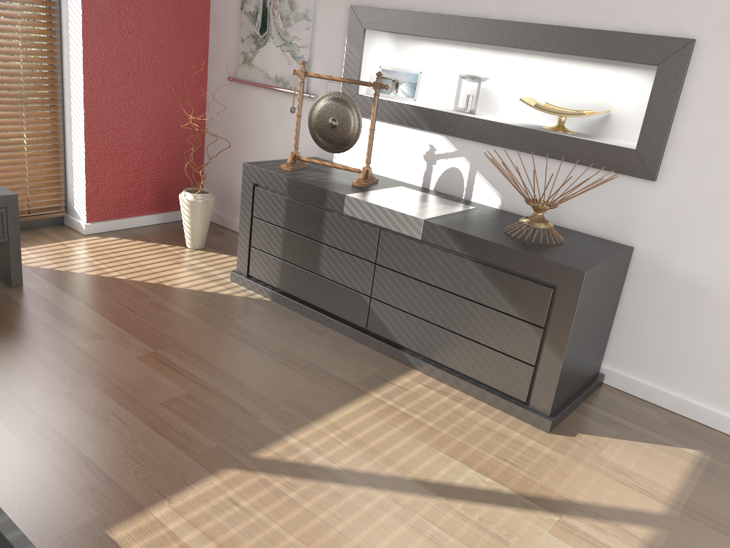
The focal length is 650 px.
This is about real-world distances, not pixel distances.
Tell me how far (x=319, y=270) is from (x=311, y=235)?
6.2 inches

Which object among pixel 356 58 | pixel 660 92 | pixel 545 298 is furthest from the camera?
pixel 356 58

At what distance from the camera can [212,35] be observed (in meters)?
3.88

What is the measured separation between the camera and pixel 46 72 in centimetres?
342

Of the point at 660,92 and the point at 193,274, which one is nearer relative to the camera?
the point at 660,92

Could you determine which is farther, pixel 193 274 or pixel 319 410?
pixel 193 274

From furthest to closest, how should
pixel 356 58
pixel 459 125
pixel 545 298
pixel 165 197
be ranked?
pixel 165 197, pixel 356 58, pixel 459 125, pixel 545 298

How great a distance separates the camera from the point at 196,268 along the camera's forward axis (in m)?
3.38

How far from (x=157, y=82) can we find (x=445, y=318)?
2312mm

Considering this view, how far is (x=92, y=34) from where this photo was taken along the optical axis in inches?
132

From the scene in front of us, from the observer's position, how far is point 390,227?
8.54 feet

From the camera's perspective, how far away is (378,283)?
270 centimetres

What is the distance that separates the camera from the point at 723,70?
2266mm

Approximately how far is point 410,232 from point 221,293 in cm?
107

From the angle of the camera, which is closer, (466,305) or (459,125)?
(466,305)

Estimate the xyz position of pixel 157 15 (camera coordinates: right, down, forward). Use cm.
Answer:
(-115, -143, 360)

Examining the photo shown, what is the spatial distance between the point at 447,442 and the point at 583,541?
1.73 ft

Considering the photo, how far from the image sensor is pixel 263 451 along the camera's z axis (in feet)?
6.59

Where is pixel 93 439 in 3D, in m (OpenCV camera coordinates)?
(-0.82, 0.50, 1.96)

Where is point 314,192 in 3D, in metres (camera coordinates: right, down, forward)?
(-0.22, -0.35, 2.83)

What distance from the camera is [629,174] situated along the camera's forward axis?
98.8 inches

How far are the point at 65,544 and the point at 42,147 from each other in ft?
8.45

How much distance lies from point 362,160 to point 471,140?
0.66 metres
